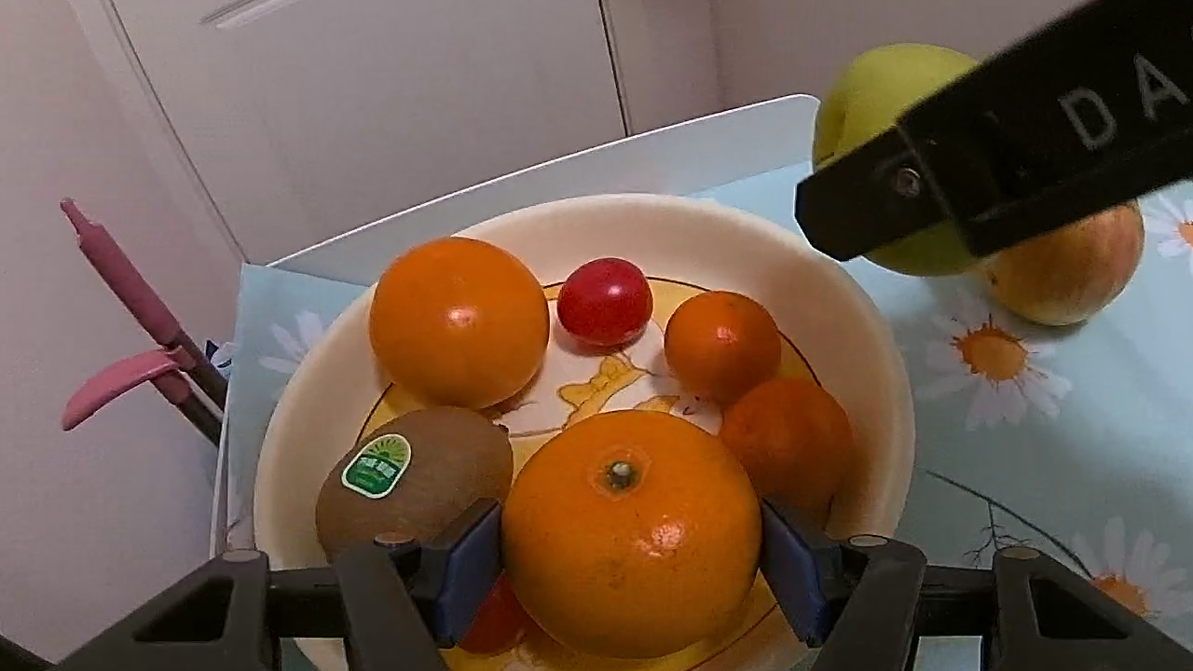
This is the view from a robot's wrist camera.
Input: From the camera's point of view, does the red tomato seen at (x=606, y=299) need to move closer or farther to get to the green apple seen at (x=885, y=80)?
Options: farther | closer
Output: closer
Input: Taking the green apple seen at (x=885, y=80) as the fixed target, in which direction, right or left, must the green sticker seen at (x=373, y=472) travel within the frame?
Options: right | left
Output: right
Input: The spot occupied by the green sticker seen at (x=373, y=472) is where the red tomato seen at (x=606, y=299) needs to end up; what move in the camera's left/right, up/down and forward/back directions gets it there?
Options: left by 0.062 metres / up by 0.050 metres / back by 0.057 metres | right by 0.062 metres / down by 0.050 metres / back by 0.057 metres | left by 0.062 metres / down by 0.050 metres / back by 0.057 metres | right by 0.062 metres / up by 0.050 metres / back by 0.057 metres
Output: left by 0.062 metres / down by 0.050 metres / back by 0.057 metres
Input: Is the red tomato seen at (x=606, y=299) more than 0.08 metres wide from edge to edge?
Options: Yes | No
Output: No
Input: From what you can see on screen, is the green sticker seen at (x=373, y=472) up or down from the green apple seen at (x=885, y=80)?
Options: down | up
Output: down
